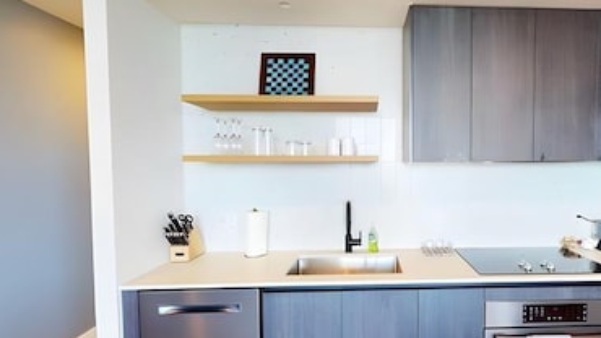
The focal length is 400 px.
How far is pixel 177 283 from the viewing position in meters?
2.08

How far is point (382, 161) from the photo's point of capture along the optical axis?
102 inches

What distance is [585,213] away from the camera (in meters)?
2.36

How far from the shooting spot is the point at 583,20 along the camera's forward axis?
6.52ft

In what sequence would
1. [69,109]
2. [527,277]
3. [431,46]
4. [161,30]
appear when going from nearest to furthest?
[527,277]
[431,46]
[161,30]
[69,109]

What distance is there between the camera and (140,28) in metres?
2.34

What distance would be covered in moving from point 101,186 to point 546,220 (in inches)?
102

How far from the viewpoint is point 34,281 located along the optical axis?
2.97m

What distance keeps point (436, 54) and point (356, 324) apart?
1515 mm

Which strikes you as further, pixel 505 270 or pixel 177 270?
pixel 177 270

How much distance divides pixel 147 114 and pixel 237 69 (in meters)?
0.65

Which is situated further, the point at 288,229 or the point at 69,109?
the point at 69,109

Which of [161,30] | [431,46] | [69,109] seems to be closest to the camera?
[431,46]

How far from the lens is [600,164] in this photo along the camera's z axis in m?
2.32

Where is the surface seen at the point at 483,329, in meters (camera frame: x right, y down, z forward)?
(0.93, 0.81, 1.85)

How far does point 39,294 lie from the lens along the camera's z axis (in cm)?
301

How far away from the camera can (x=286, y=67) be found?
2.64 m

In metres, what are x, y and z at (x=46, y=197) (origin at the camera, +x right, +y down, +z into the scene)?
(-1.63, 0.19, 3.07)

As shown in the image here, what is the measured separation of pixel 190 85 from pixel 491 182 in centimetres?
208

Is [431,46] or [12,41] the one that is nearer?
[431,46]

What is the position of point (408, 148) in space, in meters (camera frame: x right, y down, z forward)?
(0.65, -0.12, 2.24)

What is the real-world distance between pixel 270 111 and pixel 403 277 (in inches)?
54.1

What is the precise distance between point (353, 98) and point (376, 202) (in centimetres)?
74
